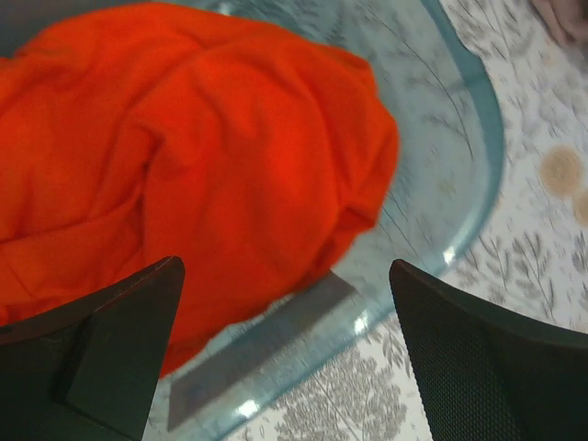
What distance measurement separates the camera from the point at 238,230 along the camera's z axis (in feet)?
0.721

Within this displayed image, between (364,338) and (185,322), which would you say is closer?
(185,322)

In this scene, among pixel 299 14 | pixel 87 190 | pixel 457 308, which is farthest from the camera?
pixel 299 14

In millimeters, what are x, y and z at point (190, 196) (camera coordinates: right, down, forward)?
(-60, -17, 225)

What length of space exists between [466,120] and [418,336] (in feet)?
0.721

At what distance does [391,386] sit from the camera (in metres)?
0.275

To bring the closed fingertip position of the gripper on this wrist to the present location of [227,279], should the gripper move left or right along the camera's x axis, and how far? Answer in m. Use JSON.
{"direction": "left", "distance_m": 0.035}

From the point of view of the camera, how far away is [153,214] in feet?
0.725

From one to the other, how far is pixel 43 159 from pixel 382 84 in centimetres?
22.7

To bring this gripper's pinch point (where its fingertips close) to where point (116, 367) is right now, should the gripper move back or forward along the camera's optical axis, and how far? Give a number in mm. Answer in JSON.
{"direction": "back", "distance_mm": 55}

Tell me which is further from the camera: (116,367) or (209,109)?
(209,109)

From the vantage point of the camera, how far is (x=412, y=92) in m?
0.269

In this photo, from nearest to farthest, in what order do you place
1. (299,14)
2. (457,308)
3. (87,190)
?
(457,308)
(87,190)
(299,14)

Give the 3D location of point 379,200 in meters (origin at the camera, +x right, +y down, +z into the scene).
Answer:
(0.062, -0.015, 0.239)

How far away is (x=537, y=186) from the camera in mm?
286

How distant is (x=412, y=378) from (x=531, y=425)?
0.766 feet

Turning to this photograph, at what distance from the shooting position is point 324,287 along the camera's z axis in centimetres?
22.1

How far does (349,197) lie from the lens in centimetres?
22.9

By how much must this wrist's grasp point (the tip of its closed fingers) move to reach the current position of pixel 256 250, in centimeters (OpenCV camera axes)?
(-1.7, -0.2, 6.8)

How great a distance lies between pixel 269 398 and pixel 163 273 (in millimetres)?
93

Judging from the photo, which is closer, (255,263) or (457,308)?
(457,308)

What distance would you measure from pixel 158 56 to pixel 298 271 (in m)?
0.156

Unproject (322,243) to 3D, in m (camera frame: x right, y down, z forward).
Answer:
(0.021, 0.011, 0.212)

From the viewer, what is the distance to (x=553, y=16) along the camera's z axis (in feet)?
0.906

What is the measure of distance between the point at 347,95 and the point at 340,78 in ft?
0.036

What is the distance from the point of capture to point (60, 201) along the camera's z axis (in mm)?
200

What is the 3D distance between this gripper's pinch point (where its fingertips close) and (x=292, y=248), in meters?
0.063
